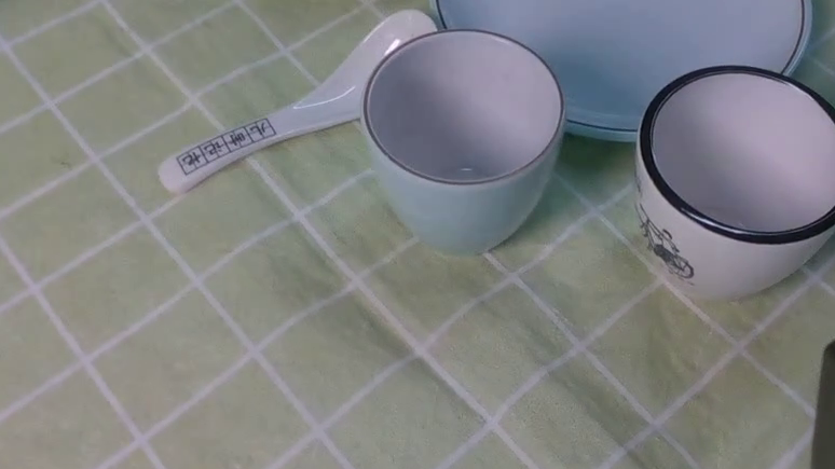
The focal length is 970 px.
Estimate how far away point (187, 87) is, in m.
0.44
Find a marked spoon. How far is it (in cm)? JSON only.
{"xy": [332, 102], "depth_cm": 42.9}
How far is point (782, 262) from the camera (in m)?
0.33
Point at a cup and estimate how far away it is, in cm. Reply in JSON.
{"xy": [462, 94], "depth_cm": 37.9}
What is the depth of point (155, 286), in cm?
38.0
